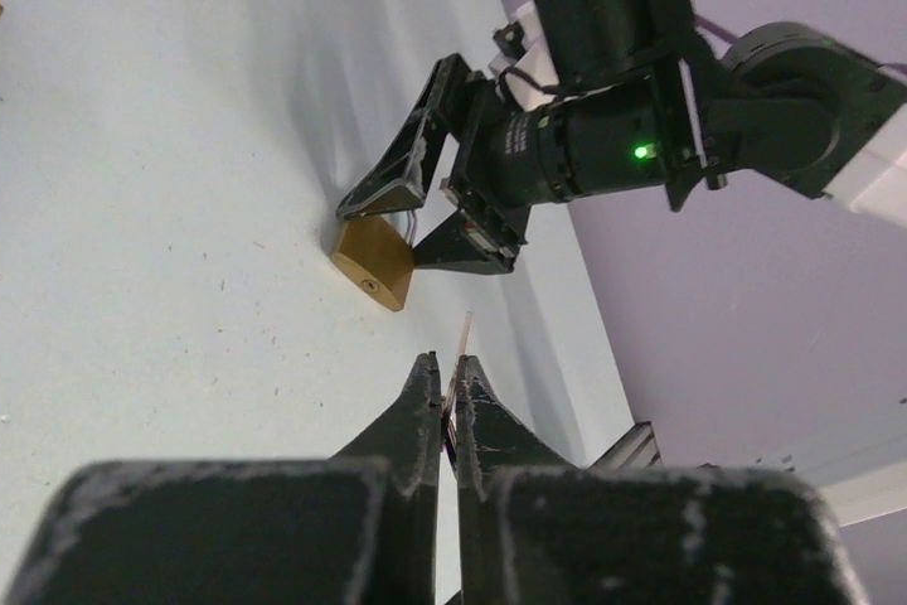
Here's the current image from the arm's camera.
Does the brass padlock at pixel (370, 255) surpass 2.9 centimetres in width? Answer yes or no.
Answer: yes
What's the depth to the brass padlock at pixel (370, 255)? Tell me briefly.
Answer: Close to 36.3 centimetres.
